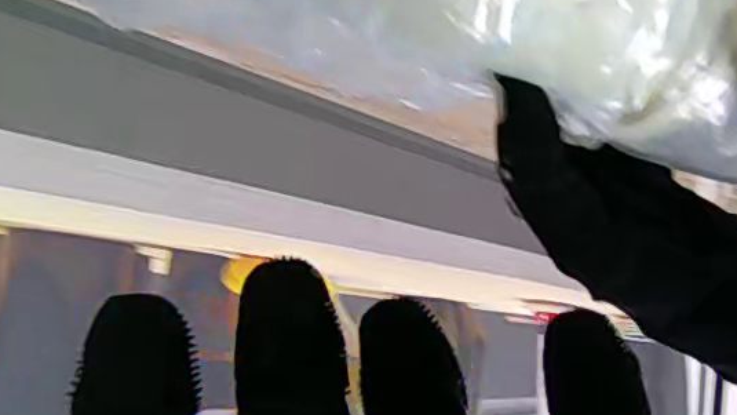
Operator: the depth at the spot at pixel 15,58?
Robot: It's about 45.2 cm away.
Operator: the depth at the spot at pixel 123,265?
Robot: It's about 48.1 cm away.
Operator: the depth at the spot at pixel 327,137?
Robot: It's about 60.4 cm away.
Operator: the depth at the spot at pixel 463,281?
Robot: It's about 69.1 cm away.
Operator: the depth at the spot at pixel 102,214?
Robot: It's about 47.6 cm away.
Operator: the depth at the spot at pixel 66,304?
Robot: It's about 45.6 cm away.
